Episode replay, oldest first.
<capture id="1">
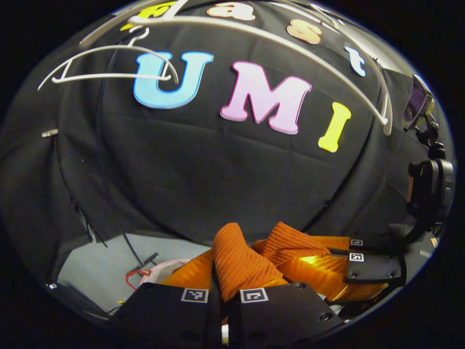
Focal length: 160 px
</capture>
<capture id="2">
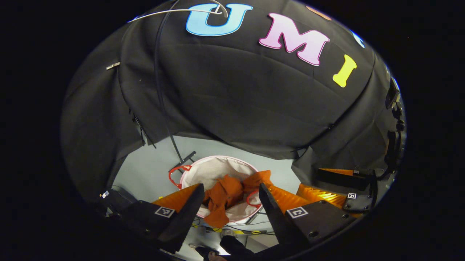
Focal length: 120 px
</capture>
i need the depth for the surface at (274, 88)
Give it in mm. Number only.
506

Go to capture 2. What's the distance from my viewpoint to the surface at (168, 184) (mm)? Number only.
804

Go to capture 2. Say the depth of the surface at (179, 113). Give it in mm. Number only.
776

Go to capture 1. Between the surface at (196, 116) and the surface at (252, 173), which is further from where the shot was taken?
surface at (252, 173)

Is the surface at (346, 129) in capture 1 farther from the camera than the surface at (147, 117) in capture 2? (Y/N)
N

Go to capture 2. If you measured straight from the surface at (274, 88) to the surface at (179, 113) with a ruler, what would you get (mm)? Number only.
648

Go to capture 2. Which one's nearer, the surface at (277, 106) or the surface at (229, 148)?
surface at (277, 106)

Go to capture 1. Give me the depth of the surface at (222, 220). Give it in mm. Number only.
746

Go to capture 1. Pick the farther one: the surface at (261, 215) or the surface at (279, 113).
surface at (261, 215)

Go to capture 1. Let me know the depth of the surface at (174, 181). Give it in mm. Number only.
643

